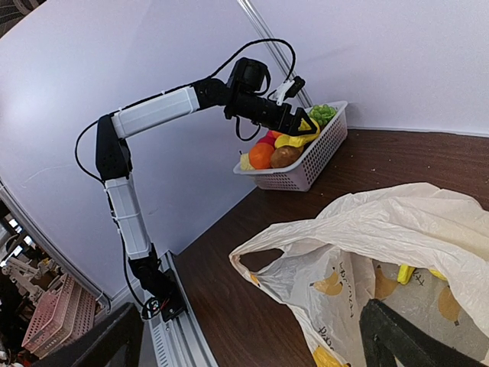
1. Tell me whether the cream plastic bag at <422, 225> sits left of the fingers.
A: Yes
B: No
B
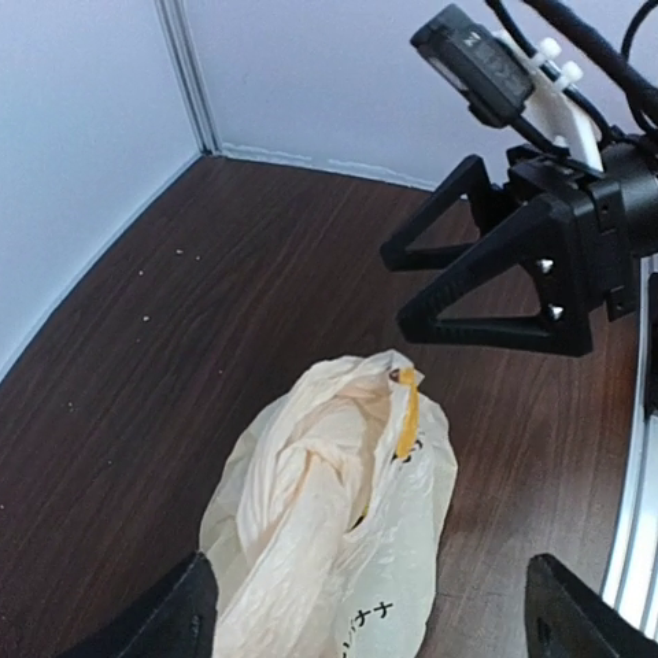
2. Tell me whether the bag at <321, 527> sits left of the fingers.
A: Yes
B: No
A
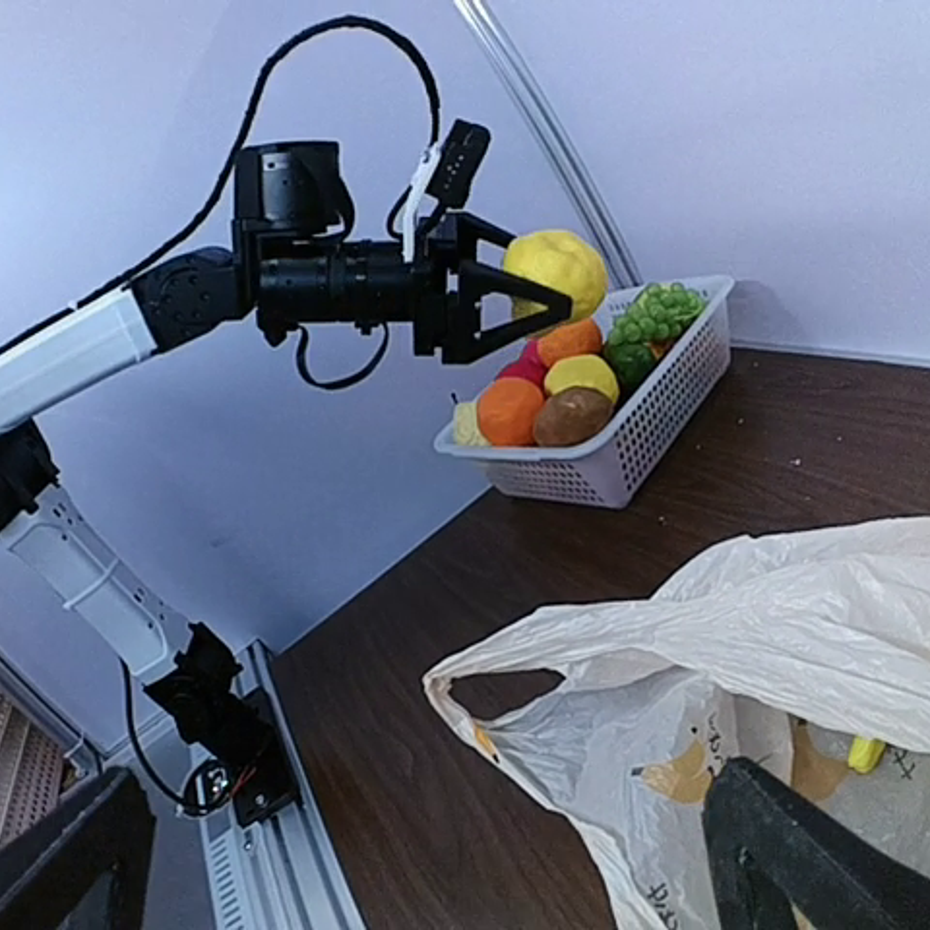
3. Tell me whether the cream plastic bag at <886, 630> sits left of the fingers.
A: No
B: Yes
A
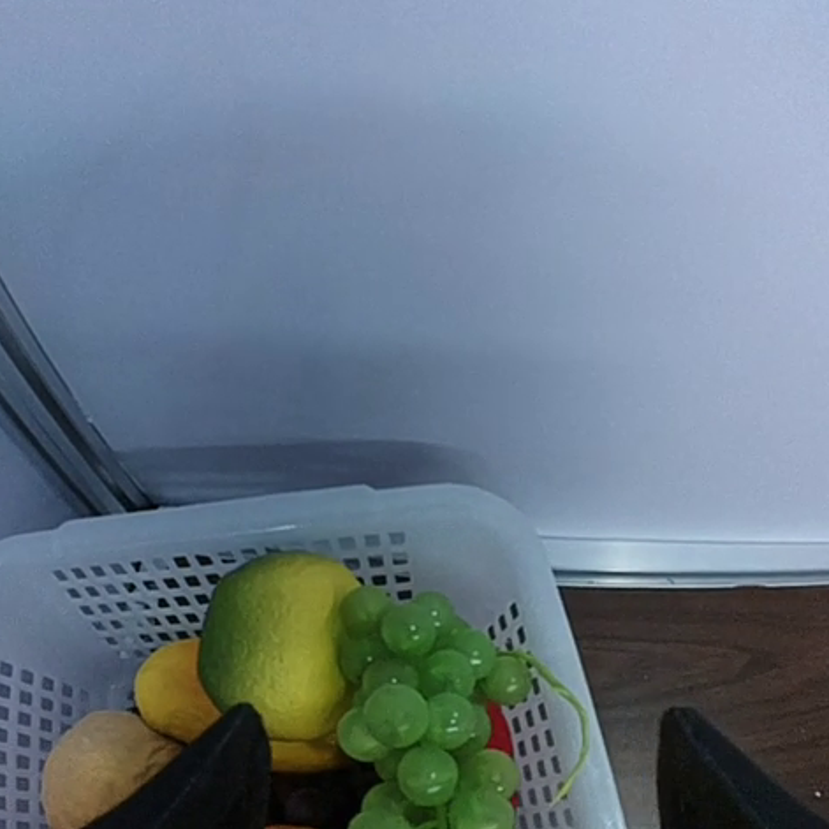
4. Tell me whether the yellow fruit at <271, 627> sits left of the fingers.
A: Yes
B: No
A
